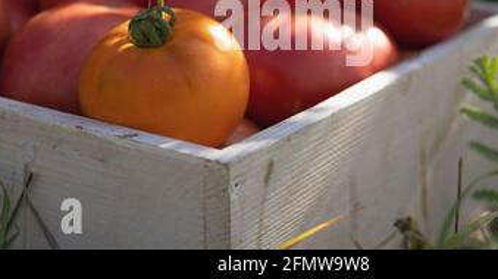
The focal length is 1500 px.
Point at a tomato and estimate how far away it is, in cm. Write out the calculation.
Pixel: (168, 77)
Endpoints: (84, 68), (249, 85)
Span in the image = sqrt((249 - 84)**2 + (85 - 68)**2) = 166 px
Real span ~ 8.2 cm
Depth = focal length * real span / span in the image = 1500 * 8.2 / 166 = 74.1 cm
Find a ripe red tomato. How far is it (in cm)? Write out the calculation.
Pixel: (310, 65)
Endpoints: (250, 91), (385, 34)
Span in the image = sqrt((385 - 250)**2 + (91 - 34)**2) = 147 px
Real span ~ 8.1 cm
Depth = focal length * real span / span in the image = 1500 * 8.1 / 147 = 82.7 cm
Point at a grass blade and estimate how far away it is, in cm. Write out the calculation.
Pixel: (309, 234)
Endpoints: (275, 248), (341, 216)
Span in the image = sqrt((341 - 275)**2 + (248 - 216)**2) = 73 px
Real span ~ 3.6 cm
Depth = focal length * real span / span in the image = 1500 * 3.6 / 73 = 74.0 cm
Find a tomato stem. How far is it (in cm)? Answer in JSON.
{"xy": [153, 21], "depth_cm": 73.2}
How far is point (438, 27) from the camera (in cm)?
92.5
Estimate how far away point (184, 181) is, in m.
0.71
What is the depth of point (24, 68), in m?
0.81
